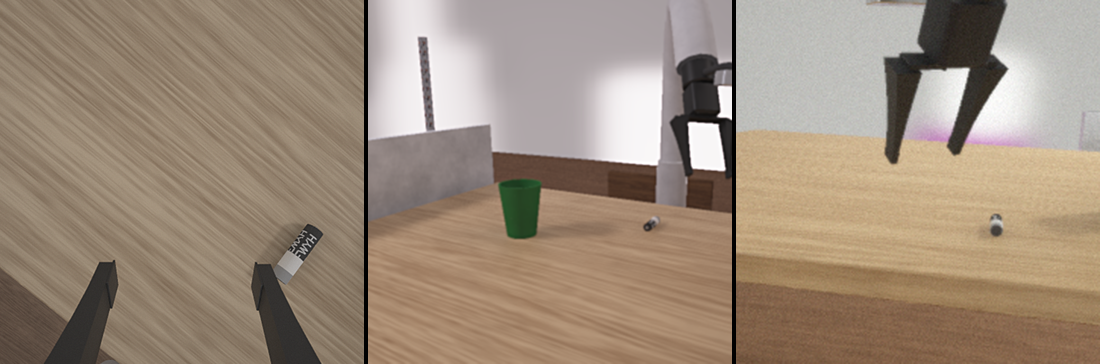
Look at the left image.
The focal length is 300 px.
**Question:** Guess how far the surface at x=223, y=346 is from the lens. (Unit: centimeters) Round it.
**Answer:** 24 centimeters

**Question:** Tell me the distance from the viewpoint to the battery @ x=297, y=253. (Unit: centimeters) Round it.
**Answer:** 23 centimeters

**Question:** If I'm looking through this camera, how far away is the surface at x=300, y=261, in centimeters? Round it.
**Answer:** 23 centimeters

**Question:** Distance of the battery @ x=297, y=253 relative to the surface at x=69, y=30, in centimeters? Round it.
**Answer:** 25 centimeters

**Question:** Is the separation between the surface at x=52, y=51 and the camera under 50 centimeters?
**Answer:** yes

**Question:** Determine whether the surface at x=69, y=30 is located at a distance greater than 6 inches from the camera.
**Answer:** yes

